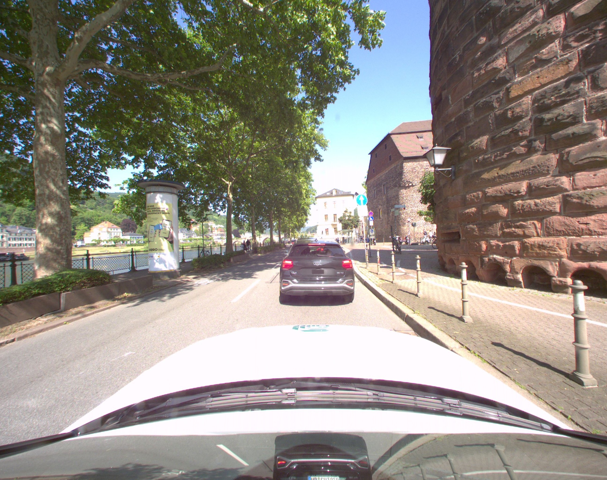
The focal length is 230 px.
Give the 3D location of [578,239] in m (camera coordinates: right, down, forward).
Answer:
(5.14, 0.02, 4.31)

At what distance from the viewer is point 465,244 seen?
627 centimetres

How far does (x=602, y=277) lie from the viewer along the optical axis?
4117mm

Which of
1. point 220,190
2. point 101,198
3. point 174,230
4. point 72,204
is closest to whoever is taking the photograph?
point 72,204

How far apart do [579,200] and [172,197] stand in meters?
12.8

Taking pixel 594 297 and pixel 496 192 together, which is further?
pixel 496 192

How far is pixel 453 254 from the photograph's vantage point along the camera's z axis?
6826 mm

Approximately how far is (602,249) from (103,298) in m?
11.3

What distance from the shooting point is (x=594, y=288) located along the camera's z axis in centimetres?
444

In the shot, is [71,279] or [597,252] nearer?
[597,252]

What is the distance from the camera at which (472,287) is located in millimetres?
5307

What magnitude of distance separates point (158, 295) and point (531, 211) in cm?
1006

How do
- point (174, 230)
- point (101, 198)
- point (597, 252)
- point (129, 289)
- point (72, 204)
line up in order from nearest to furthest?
point (597, 252)
point (72, 204)
point (129, 289)
point (174, 230)
point (101, 198)

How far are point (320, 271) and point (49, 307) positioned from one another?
6141 mm

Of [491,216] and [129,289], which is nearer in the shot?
[491,216]

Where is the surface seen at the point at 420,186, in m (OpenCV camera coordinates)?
(9.64, -4.39, 19.51)

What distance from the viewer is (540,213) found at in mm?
4697

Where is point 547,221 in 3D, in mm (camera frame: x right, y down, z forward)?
(4880, -343, 4625)

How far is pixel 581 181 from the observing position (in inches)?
167

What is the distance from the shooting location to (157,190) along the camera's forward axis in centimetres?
995

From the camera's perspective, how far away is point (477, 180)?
19.0ft

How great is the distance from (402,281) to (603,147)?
14.9 ft

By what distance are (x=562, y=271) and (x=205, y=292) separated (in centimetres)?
865
